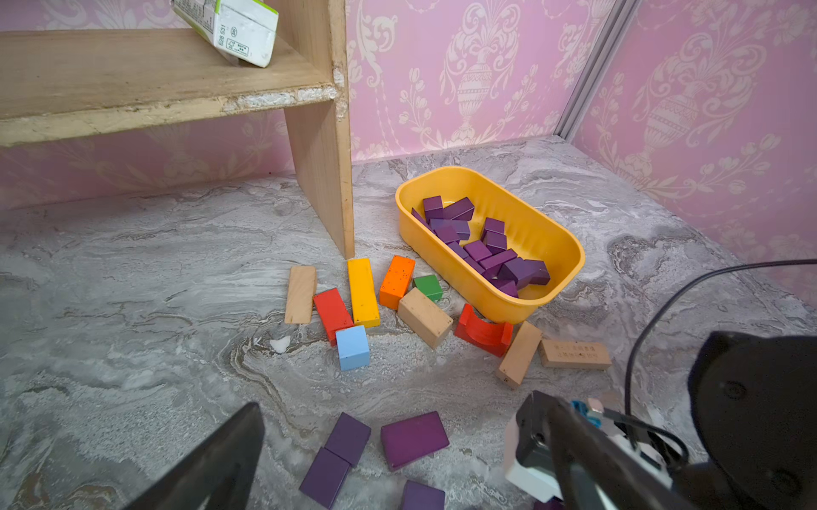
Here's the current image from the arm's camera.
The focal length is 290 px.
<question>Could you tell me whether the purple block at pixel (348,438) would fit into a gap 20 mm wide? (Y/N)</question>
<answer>N</answer>
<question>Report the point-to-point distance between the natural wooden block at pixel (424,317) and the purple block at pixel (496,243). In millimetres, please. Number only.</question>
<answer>160</answer>
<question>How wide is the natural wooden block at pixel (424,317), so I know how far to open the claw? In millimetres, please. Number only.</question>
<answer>38</answer>
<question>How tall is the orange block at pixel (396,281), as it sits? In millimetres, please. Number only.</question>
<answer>30</answer>
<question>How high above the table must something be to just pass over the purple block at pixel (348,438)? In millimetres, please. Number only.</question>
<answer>15</answer>
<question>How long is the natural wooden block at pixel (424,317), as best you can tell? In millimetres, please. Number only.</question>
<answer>63</answer>
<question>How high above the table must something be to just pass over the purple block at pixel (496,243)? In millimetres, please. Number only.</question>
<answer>33</answer>
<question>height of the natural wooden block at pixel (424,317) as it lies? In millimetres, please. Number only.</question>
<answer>30</answer>
